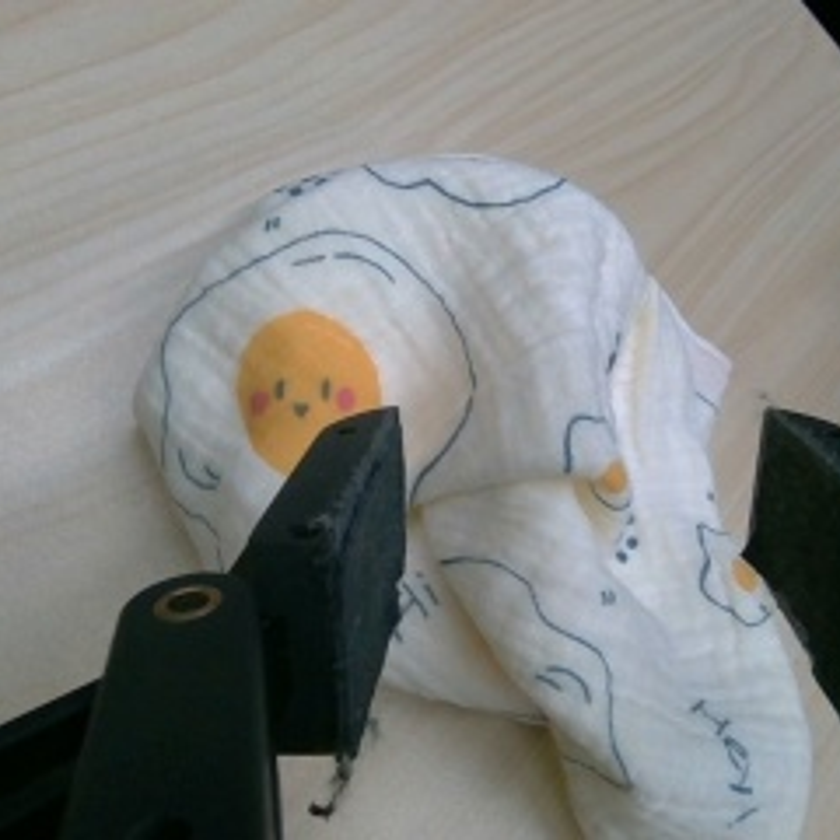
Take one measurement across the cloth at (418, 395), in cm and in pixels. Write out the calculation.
True size: about 16.8 cm
Edge pixels: (217, 253), (786, 655)
Size in pixels = sqrt((786 - 217)^2 + (655 - 253)^2) = 697 px
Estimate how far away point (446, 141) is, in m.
0.236
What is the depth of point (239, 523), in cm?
14.2
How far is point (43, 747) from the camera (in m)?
0.061
